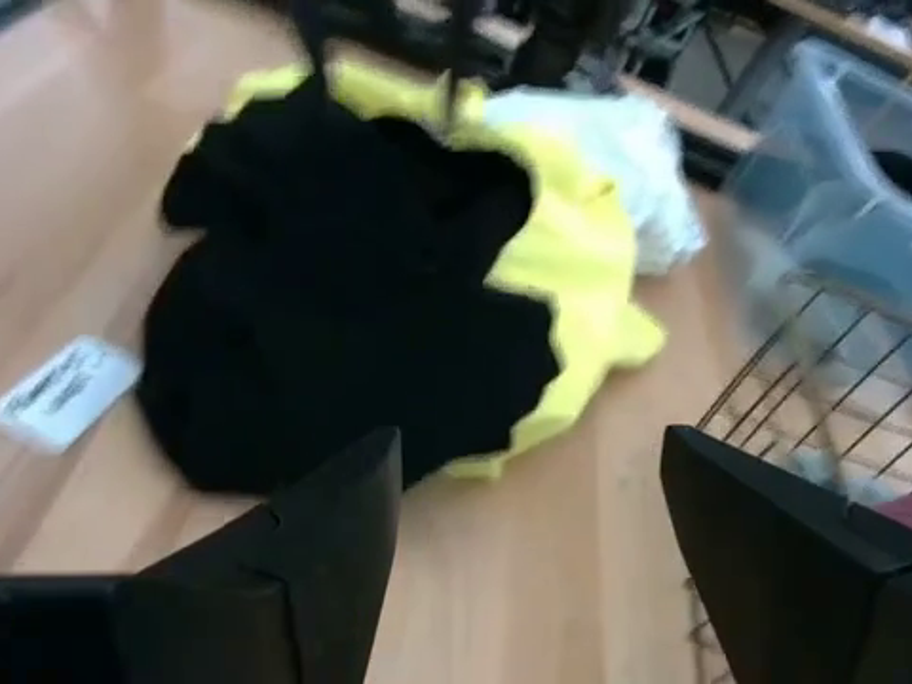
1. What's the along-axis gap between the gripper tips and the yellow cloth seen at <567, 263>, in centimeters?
22.2cm.
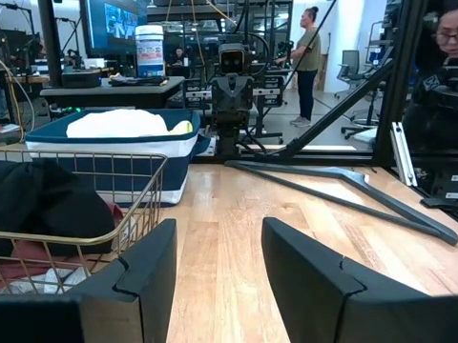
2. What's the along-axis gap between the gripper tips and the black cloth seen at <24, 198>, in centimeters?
18.3cm.
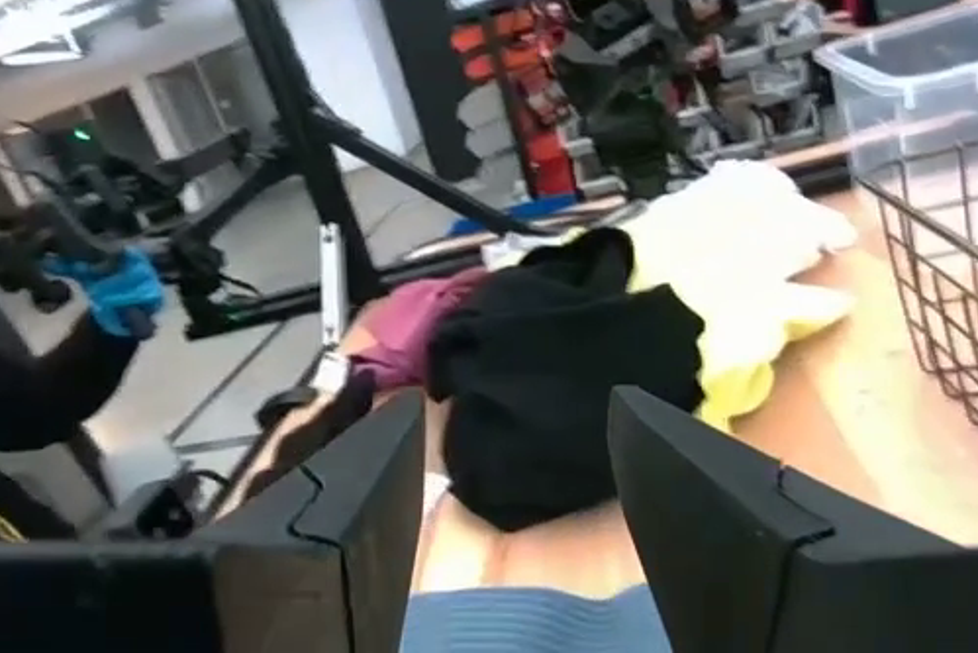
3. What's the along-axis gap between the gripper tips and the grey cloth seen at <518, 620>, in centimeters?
11.5cm.
